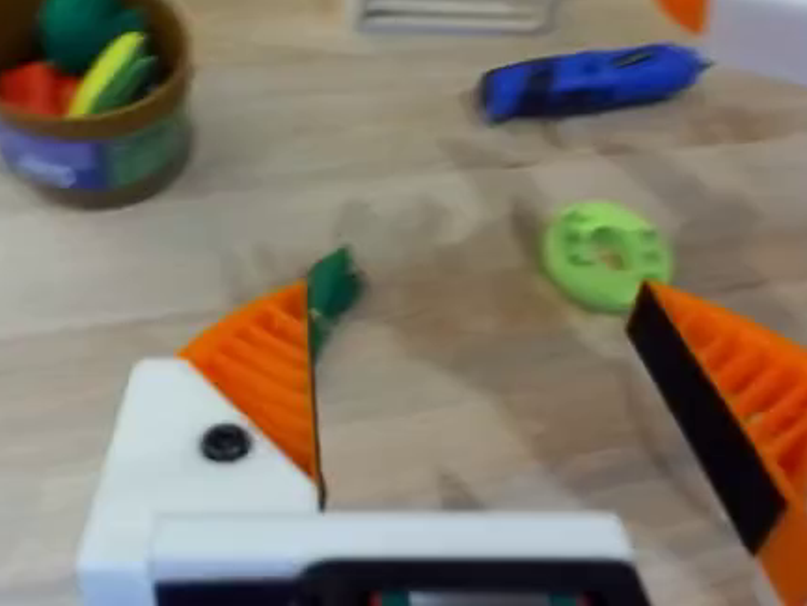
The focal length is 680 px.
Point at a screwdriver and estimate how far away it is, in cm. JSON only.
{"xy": [593, 79], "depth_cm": 55.0}
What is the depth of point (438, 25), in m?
0.604
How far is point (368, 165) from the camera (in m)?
0.519
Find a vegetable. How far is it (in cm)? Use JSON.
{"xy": [330, 286], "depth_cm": 42.9}
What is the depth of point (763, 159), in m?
0.580
